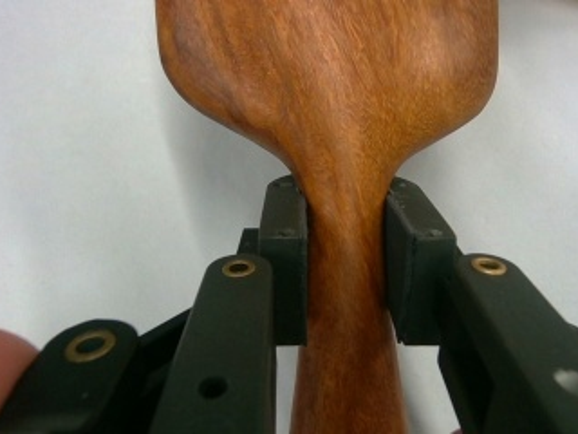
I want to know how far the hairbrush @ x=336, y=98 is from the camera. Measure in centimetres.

9.2 centimetres

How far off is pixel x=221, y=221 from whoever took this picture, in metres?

0.128 metres

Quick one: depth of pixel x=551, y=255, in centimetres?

11.6 centimetres

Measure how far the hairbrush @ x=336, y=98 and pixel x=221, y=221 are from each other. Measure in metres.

0.057 metres

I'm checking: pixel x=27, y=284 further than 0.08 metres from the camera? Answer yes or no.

Yes

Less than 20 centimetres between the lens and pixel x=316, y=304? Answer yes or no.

Yes

